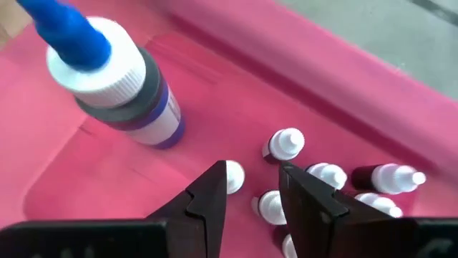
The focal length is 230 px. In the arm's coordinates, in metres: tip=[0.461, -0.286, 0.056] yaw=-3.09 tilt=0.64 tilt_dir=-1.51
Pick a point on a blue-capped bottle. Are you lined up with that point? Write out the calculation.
Blue-capped bottle: pixel (114, 77)
Spot straight below the gripper: (249, 177)
Gap right in the picture ~ -0.048 m
Gap up in the picture ~ 0.023 m
Picture right, in the arm's axes = (cos(yaw), sin(yaw)) = (cos(-3.09), sin(-3.09)) = (-0.999, -0.052)
Picture up, in the arm's axes = (-sin(yaw), cos(yaw)) = (0.052, -0.999)
Move = gap right * picture right + gap up * picture up = -0.048 * (-0.999, -0.052) + 0.023 * (0.052, -0.999) = (0.049, -0.020) m
Target = tip + move = (0.461, -0.286) + (0.049, -0.020) = (0.510, -0.306) m
Length of the move = sqrt(0.049**2 + (-0.020)**2) = 0.053 m
Lined up (within 0.02 m)? 0.053 >= 0.02, so no
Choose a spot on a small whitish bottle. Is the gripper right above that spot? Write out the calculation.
Small whitish bottle: pixel (234, 176)
Spot straight below the gripper: (249, 177)
Gap right in the picture ~ -0.010 m
Gap up in the picture ~ -0.001 m
Picture right, in the arm's axes = (cos(yaw), sin(yaw)) = (cos(-3.09), sin(-3.09)) = (-0.999, -0.052)
Picture up, in the arm's axes = (-sin(yaw), cos(yaw)) = (0.052, -0.999)
Move = gap right * picture right + gap up * picture up = -0.010 * (-0.999, -0.052) + (-0.001) * (0.052, -0.999) = (0.010, 0.002) m
Target = tip + move = (0.461, -0.286) + (0.010, 0.002) = (0.471, -0.284) m
Length of the move = sqrt(0.010**2 + 0.002**2) = 0.010 m
Lined up (within 0.02 m)? 0.010 < 0.02, so yes
